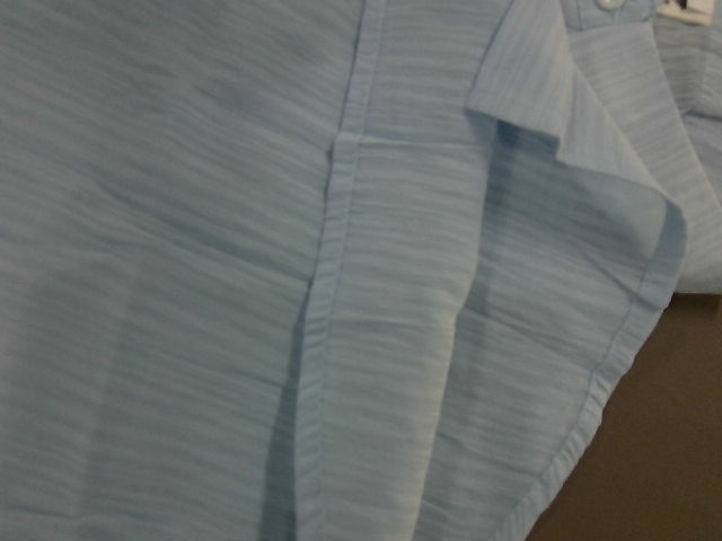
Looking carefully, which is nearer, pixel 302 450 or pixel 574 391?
pixel 302 450

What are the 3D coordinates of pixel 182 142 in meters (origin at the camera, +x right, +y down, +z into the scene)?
(-0.053, -0.037, 0.153)

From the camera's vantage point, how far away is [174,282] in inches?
5.86

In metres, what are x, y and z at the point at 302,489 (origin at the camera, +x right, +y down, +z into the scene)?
(-0.017, 0.064, 0.152)

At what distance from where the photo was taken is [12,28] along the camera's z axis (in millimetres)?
145

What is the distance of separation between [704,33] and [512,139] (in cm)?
9.6

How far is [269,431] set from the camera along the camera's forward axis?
0.15 meters

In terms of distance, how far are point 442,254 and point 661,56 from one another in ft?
0.38

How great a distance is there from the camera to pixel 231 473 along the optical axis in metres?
0.15

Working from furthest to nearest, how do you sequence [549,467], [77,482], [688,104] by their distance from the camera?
[688,104], [549,467], [77,482]

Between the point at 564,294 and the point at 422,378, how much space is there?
0.06 m

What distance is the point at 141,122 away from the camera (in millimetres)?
151

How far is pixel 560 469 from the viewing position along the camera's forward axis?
0.556 feet

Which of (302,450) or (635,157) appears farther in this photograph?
(635,157)

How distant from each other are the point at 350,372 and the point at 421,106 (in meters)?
0.09

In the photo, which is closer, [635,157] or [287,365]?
[287,365]

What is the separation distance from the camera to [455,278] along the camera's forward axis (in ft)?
0.55

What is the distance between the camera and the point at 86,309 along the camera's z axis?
0.14 meters

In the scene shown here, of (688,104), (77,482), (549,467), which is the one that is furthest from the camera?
(688,104)

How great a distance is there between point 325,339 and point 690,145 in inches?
6.00

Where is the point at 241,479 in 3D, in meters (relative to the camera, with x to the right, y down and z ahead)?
(-0.034, 0.060, 0.148)

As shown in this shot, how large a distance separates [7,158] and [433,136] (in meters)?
0.12

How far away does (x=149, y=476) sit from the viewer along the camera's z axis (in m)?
0.14
